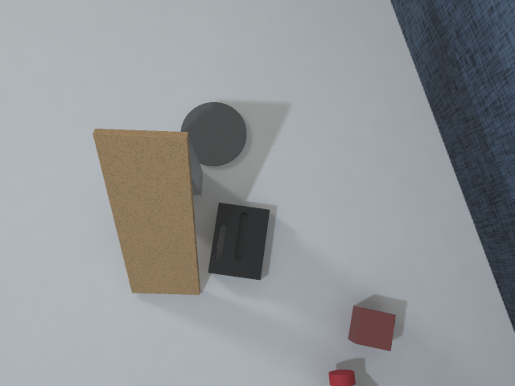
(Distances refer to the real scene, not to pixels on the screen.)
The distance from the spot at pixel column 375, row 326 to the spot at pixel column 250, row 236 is 7 inches.
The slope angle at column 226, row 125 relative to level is 0 degrees.
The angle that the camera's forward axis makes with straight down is 11 degrees.
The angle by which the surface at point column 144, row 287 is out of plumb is 38 degrees.
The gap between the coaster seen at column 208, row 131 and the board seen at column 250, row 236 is 2 inches.
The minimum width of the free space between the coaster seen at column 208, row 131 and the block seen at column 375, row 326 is 10 inches.
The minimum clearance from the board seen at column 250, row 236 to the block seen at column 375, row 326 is 5 inches.
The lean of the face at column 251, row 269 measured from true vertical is 90 degrees.
